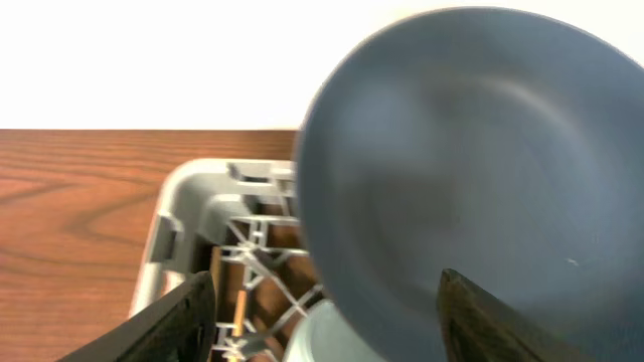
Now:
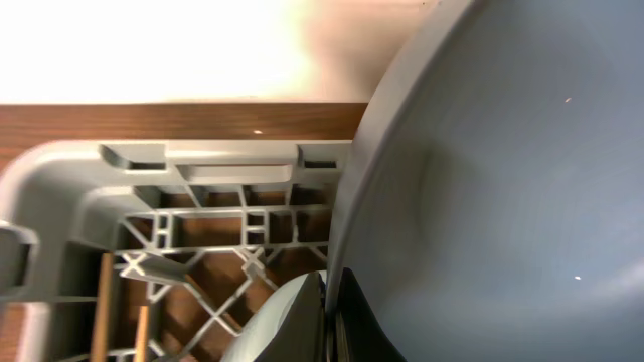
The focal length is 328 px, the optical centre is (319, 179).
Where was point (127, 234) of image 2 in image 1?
[230, 234]
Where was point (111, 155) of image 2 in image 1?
[232, 170]
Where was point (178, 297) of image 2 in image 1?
[266, 288]
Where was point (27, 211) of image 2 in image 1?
[179, 207]
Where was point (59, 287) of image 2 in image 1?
[189, 265]
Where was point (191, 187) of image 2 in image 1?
[284, 198]
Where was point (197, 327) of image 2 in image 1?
[279, 314]
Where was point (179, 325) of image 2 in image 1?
[265, 311]
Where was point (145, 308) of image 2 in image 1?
[243, 292]
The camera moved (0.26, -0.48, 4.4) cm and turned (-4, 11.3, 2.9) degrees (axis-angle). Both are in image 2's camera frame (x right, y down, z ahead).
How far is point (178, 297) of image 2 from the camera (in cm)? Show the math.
Match in image 1: (266, 288)
Lens distortion: small
With the camera's turn undone = (266, 288) rotated by (4, -11.3, -2.9) degrees = (204, 272)
Parallax in x = 204 − 178 = 26 px
Pixels from centre = 204 − 319 = -115 px
Depth = (focal length × move right − pixels from centre × move ahead) ÷ parallax = (328 × 0.26 − (-115) × 4.4) ÷ 26 = (85.28 − (-506)) ÷ 26 = 591.28 ÷ 26 = 22.7 cm
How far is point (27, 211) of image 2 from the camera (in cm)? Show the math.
Match in image 1: (179, 207)
Lens distortion: small
With the camera's turn undone = (179, 207) rotated by (4, -11.3, -2.9) degrees = (96, 195)
Parallax in x = 96 − 27 = 69 px
Pixels from centre = 96 − 319 = -223 px
Depth = (focal length × move right − pixels from centre × move ahead) ÷ parallax = (328 × 0.26 − (-223) × 4.4) ÷ 69 = (85.28 − (-981.2)) ÷ 69 = 1066.48 ÷ 69 = 15.5 cm
